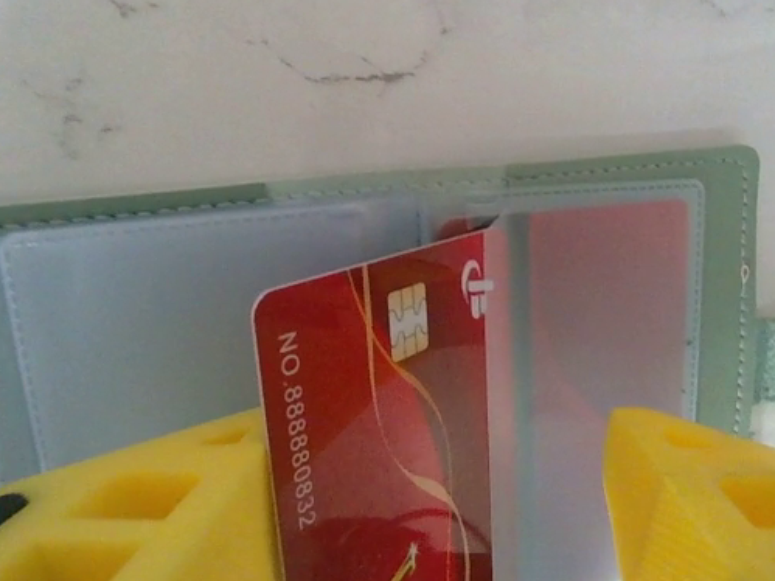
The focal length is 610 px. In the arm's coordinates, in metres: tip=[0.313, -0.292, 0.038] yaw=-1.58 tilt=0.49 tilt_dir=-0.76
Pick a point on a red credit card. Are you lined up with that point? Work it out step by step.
Red credit card: at (376, 455)
Going straight down, the gripper lands at: (456, 438)
Error right in the picture: about -0.014 m
Error up in the picture: about 0.002 m
Picture right, in the arm's axes = (cos(yaw), sin(yaw)) = (cos(-1.58), sin(-1.58)) = (-0.009, -1.000)
Picture up, in the arm's axes = (-sin(yaw), cos(yaw)) = (1.000, -0.009)
Move = error right * picture right + error up * picture up = -0.014 * (-0.009, -1.000) + 0.002 * (1.000, -0.009) = (0.002, 0.014) m
Goal = tip + move = (0.313, -0.292) + (0.002, 0.014) = (0.315, -0.278) m
Distance to move = sqrt(0.002^2 + 0.014^2) = 0.014 m
Lined up (within 0.02 m)? 0.014 < 0.02, so yes
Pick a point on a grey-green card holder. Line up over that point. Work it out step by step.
Grey-green card holder: at (608, 165)
Going straight down, the gripper lands at: (456, 438)
Error right in the picture: about 0.042 m
Error up in the picture: about 0.041 m
Picture right, in the arm's axes = (cos(yaw), sin(yaw)) = (cos(-1.58), sin(-1.58)) = (-0.009, -1.000)
Picture up, in the arm's axes = (-sin(yaw), cos(yaw)) = (1.000, -0.009)
Move = error right * picture right + error up * picture up = 0.042 * (-0.009, -1.000) + 0.041 * (1.000, -0.009) = (0.041, -0.042) m
Goal = tip + move = (0.313, -0.292) + (0.041, -0.042) = (0.354, -0.334) m
Distance to move = sqrt(0.041^2 + (-0.042)^2) = 0.059 m
Lined up before moving (within 0.02 m)? 0.059 >= 0.02, so no
